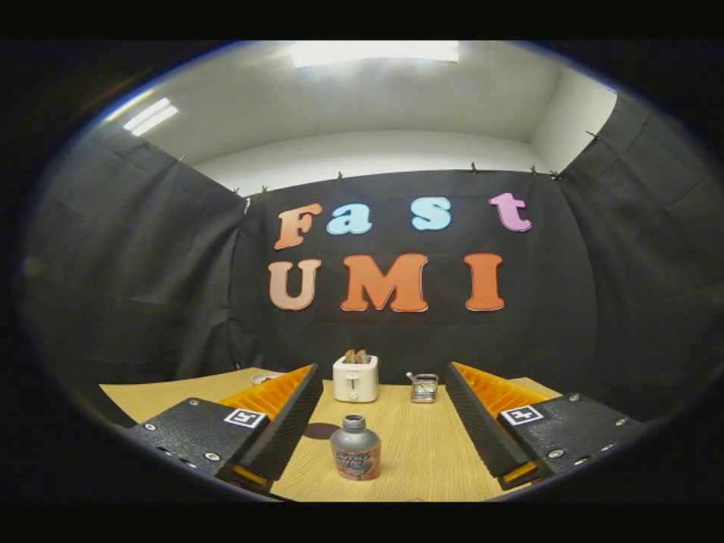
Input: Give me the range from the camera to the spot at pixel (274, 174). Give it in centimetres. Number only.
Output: 176.0
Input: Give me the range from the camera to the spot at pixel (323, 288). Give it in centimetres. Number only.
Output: 98.7
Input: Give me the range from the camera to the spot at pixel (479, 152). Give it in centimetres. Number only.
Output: 161.8
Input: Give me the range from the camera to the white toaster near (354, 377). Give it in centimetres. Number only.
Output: 62.8
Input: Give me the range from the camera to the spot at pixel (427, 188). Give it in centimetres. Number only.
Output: 97.4
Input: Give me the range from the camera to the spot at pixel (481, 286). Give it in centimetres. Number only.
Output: 83.9
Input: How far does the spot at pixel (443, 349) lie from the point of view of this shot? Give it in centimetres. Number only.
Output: 82.7
